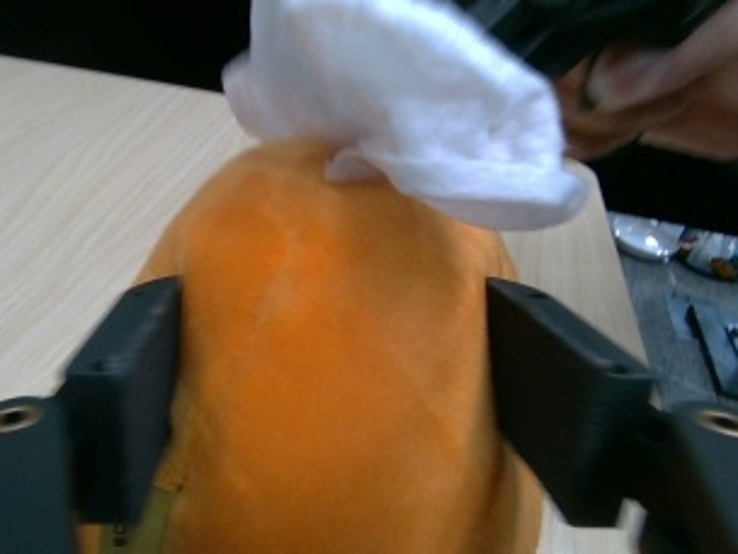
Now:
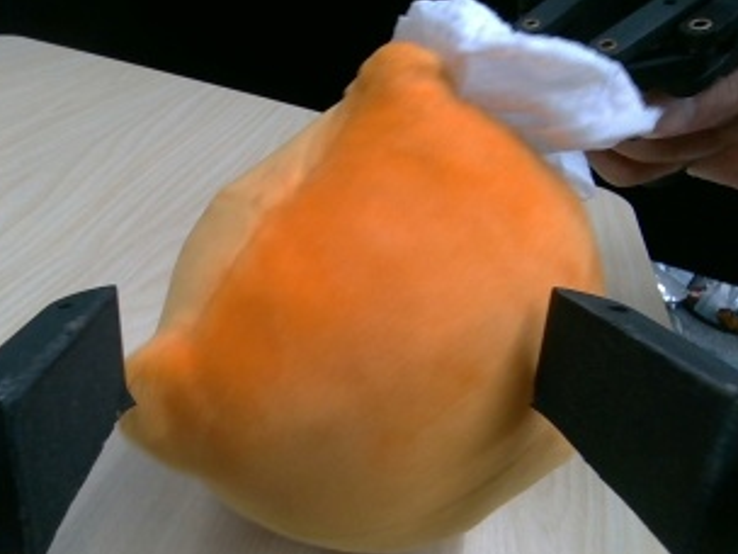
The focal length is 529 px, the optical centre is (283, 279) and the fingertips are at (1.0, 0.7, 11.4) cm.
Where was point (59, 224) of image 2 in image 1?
[26, 246]
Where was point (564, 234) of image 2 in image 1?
[483, 235]
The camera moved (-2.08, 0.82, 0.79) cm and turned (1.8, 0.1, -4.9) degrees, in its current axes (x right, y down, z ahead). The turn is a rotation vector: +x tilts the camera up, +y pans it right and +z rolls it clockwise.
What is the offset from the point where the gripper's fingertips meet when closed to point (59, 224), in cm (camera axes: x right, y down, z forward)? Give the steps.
Same point in image 1: (26, 246)
Lens distortion: small
With the camera's turn undone = (26, 246) rotated by (-1.8, -0.1, 4.9) degrees = (28, 241)
Parallax in x = 28 − 59 = -31 px
Pixels from centre = 28 − 283 = -255 px
Depth = (focal length × move right − pixels from centre × move ahead) ÷ parallax = (529 × (-2.08) − (-255) × 0.79) ÷ (-31) = (-1100.32 − (-201.45)) ÷ (-31) = -898.87 ÷ (-31) = 29.0 cm
Right of the camera = (x − centre x) × depth ÷ focal length = (59 − 283) × 29.0 ÷ 529 = -12.3 cm
Down from the camera = (y − centre y) × depth ÷ focal length = (224 − 279) × 29.0 ÷ 529 = -3.0 cm
Offset = (right, down, depth) − fingertips = (-12.3, -3.0, 29.0) − (1.0, 0.7, 11.4) = (-13.3, -3.7, 17.6) cm
Between the fingers? no
